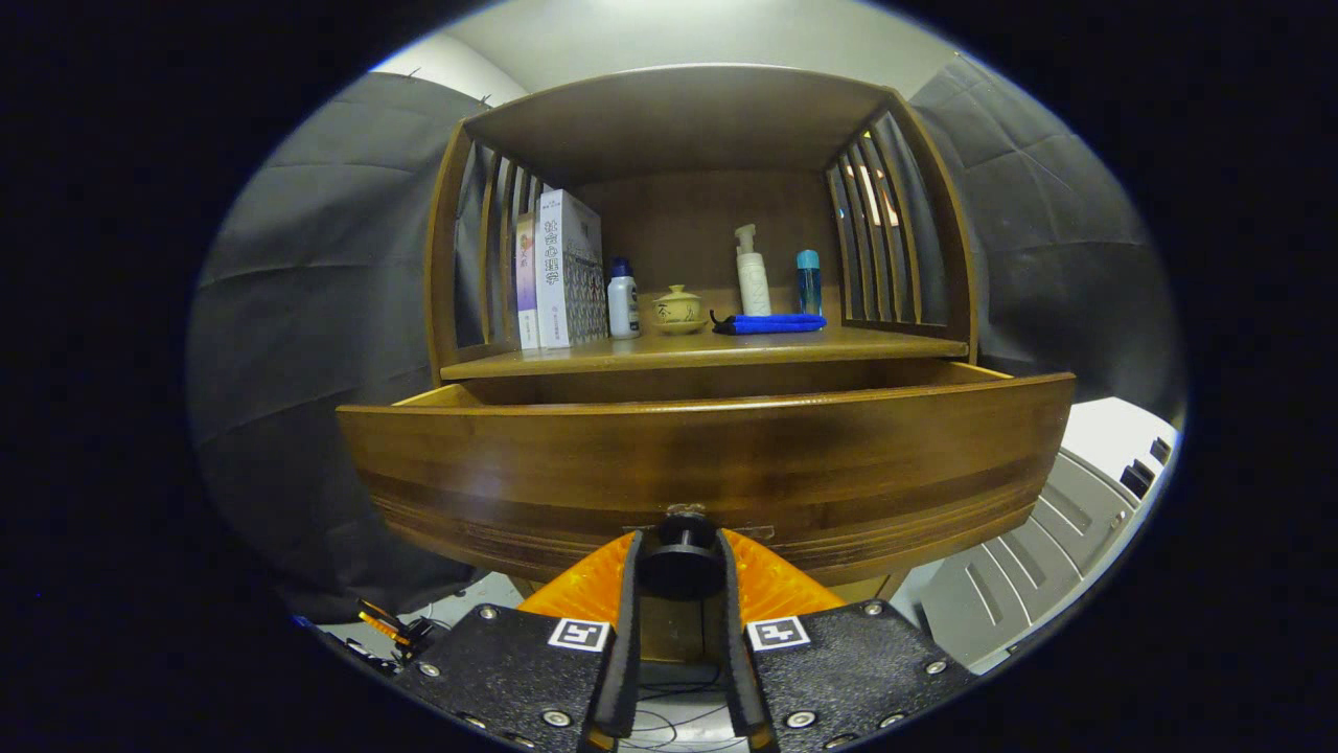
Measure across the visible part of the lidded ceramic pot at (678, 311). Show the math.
Real size ≈ 7.8 cm
Edge pixels: (653, 310), (705, 310)
Apparent size = 705 − 653 = 52 px
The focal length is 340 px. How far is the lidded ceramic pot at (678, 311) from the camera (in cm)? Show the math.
Depth = focal length × real size ÷ apparent size = 340 × 7.8 ÷ 52 = 51.0 cm
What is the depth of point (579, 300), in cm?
46.3
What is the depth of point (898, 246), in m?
0.346
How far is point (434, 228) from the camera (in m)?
0.259
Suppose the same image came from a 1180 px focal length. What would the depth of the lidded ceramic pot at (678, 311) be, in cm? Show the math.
Depth = focal length × real size ÷ apparent size = 1180 × 7.8 ÷ 52 = 177.0 cm
